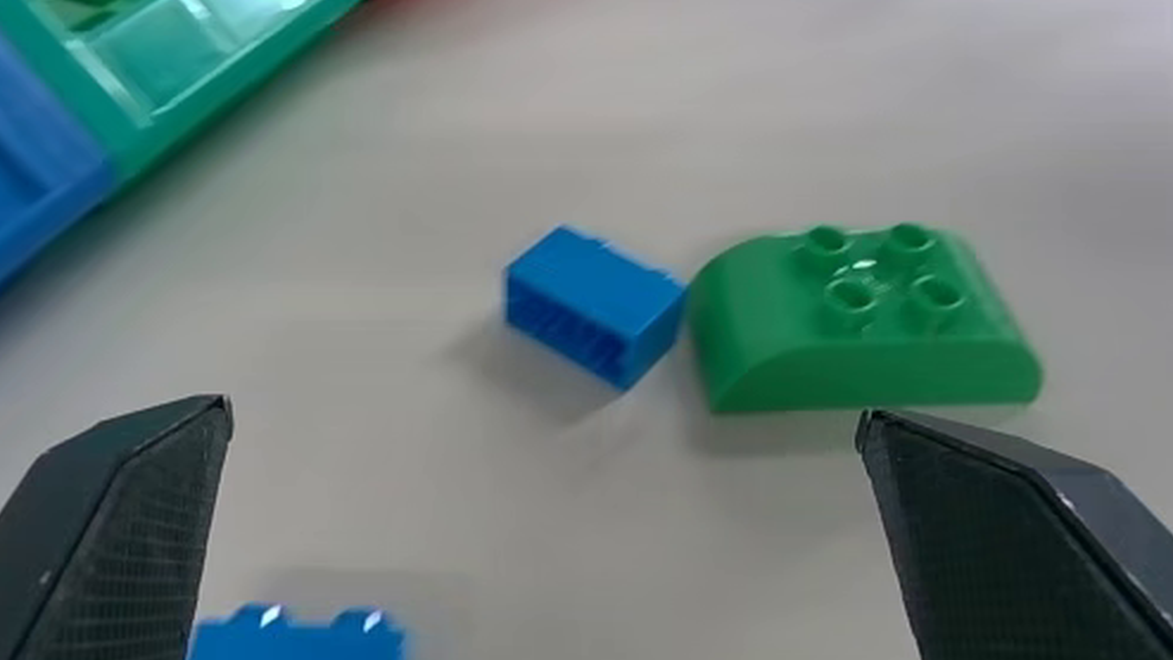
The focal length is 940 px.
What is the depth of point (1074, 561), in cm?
6.8
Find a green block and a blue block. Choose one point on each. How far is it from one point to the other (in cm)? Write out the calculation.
Green block: pixel (822, 319), depth: about 17.1 cm
Blue block: pixel (585, 300), depth: about 18.4 cm
Difference across the image: about 4.2 cm
Depth difference = 18.4 - 17.1 = 1.3 cm
Straight-line distance = sqrt(difference across the image^2 + depth difference^2) = sqrt(4.2^2 + 1.3^2) = 4.4 cm
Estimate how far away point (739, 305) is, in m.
0.180
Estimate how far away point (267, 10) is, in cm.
23.7
